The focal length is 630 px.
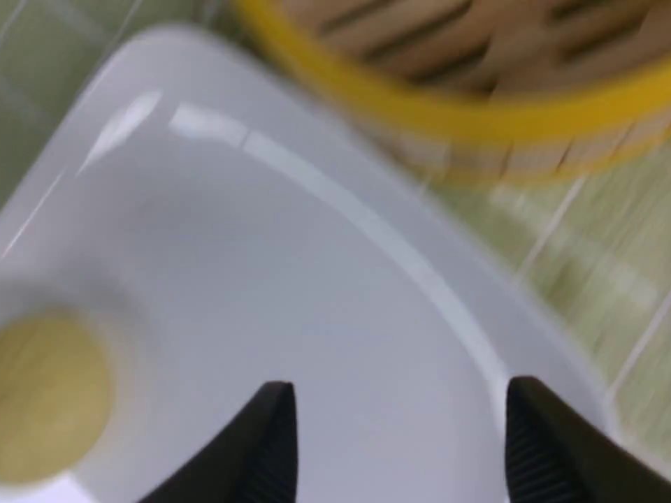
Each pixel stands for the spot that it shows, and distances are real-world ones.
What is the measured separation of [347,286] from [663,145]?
132mm

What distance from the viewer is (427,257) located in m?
0.231

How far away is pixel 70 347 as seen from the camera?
247 millimetres

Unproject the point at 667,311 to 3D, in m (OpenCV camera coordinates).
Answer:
(0.123, 0.022, 0.229)

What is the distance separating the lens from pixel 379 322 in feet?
0.788

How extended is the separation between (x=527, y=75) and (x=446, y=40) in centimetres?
3.2

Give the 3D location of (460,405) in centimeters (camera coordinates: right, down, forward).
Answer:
(4.6, 5.7, 23.1)

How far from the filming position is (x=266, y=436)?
94mm

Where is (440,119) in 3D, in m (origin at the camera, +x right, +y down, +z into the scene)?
(0.032, -0.041, 0.195)

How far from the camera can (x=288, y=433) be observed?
109mm

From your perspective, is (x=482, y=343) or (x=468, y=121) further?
(x=482, y=343)

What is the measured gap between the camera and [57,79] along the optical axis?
0.977 ft

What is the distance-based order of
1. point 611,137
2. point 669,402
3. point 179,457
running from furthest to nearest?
point 179,457 → point 669,402 → point 611,137

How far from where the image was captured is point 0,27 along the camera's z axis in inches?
12.17

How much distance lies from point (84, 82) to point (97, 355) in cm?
12.5

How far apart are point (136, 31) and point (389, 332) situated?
0.176m

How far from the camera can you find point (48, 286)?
267mm

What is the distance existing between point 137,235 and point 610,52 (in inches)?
7.50

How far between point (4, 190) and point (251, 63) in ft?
0.428

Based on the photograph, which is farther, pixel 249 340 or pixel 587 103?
pixel 249 340

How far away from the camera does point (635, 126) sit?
19.6cm

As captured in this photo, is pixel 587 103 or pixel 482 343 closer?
pixel 587 103

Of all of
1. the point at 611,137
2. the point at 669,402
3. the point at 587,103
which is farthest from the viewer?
the point at 669,402
